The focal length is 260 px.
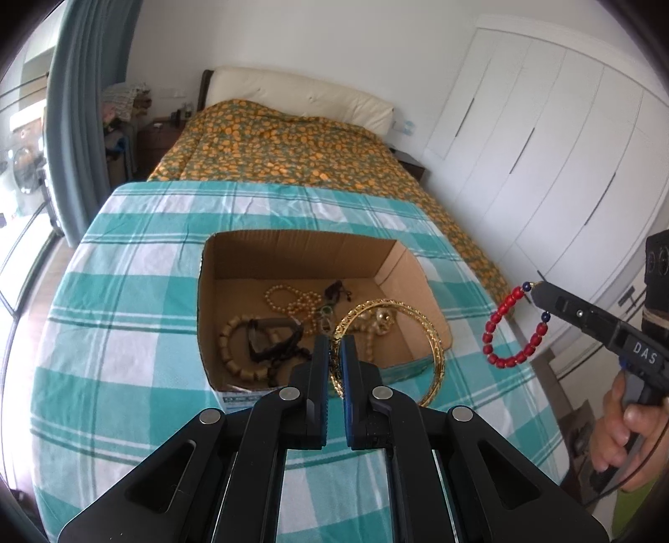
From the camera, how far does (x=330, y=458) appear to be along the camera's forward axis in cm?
23.5

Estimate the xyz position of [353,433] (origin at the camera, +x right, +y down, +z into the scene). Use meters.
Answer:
(0.006, 0.045, 0.065)

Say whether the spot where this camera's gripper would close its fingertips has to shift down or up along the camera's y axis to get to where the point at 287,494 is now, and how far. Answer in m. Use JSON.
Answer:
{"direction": "down", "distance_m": 0.190}

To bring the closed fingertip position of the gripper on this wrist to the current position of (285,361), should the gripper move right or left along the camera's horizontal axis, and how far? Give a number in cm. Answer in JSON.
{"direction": "left", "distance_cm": 5.6}

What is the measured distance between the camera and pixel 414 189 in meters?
1.69

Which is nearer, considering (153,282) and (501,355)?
(153,282)

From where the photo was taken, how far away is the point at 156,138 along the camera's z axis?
5.020ft

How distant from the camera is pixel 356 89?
190.9cm

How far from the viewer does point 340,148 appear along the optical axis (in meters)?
1.83

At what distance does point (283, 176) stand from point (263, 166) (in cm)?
15.3

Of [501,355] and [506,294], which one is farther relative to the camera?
[506,294]

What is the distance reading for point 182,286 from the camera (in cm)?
33.3

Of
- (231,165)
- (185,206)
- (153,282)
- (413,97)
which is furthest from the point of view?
(413,97)

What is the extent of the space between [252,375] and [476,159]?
2.50 m

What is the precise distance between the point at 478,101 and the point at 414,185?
129.5 centimetres

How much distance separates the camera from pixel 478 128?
1.83m

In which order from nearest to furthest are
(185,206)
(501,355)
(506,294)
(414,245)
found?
(501,355), (185,206), (414,245), (506,294)

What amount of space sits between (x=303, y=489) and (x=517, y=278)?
2093 mm

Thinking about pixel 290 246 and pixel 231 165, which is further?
pixel 231 165

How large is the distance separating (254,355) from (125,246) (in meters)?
0.32

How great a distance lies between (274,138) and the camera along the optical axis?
1.61 meters

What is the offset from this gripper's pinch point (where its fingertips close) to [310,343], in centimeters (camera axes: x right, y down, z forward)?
(-2.9, 5.3, 20.1)

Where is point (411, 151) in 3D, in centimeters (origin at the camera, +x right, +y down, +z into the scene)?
(88.6, -140.1, 256.0)

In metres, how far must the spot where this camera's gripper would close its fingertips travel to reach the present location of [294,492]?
0.20

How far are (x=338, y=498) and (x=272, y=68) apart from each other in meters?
2.48

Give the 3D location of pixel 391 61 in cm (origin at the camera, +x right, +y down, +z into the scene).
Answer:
(55.0, -201.0, 173.3)

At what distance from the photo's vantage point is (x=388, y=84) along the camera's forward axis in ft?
6.29
